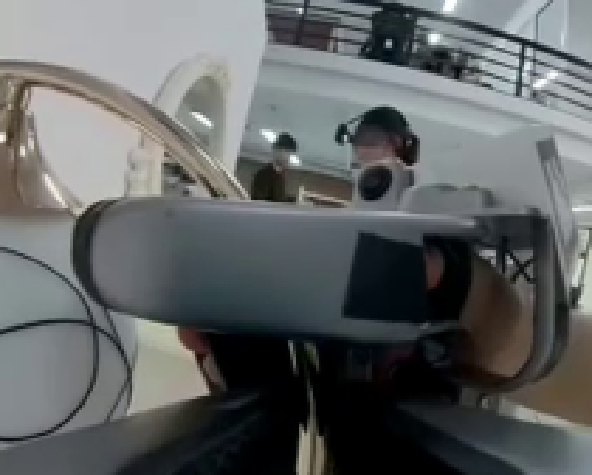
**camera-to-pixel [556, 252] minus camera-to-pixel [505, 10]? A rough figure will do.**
-4014 mm

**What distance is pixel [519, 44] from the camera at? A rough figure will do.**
3523 mm

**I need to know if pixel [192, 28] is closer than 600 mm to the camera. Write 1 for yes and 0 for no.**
0

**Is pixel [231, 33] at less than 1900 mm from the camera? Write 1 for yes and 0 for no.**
1

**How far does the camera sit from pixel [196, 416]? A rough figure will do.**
83 mm

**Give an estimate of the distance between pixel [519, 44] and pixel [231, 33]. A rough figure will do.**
4072 mm

